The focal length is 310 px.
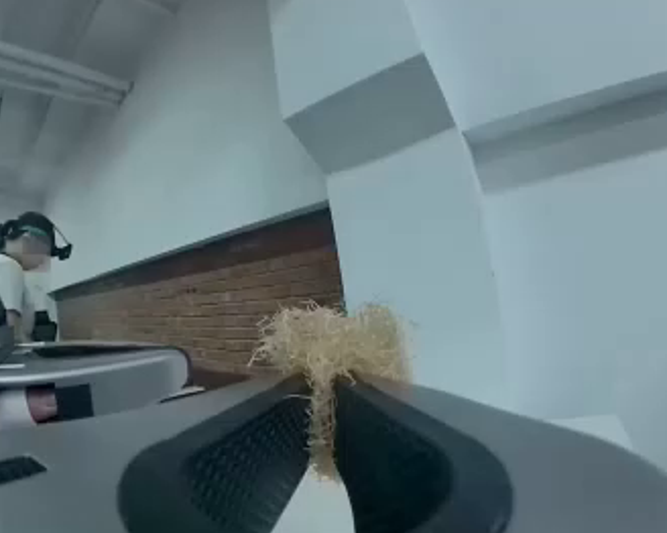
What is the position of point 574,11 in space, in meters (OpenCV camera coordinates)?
(0.608, -0.600, 0.487)

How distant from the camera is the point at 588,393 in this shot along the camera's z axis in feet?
2.296

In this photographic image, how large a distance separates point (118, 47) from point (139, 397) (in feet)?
8.981

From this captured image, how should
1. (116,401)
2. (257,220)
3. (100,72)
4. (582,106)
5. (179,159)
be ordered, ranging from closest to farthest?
(116,401) → (582,106) → (257,220) → (179,159) → (100,72)

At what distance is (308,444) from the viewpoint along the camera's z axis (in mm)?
112

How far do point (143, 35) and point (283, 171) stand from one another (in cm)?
189.6

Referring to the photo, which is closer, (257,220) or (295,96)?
(295,96)

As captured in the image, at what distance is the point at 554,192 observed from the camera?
71.8 centimetres

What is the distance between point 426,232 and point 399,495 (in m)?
0.705

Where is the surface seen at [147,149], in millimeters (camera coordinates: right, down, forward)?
(-1121, -674, 1585)

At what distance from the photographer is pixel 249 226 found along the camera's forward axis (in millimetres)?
1172

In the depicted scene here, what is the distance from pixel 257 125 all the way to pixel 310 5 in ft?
1.682

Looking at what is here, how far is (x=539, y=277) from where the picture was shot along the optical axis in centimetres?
75.9

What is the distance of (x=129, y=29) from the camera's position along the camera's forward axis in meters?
1.548

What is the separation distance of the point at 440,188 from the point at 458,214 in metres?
0.078

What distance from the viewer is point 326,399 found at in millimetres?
110

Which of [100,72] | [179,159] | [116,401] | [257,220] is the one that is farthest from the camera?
[100,72]

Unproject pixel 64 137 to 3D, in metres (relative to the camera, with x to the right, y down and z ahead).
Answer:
(-2.936, -1.299, 2.492)

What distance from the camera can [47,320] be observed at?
2.793 m

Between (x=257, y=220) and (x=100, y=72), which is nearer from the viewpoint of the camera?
(x=257, y=220)

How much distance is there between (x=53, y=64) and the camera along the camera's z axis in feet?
4.553

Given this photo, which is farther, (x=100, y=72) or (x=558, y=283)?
(x=100, y=72)

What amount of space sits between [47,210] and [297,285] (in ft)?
14.792
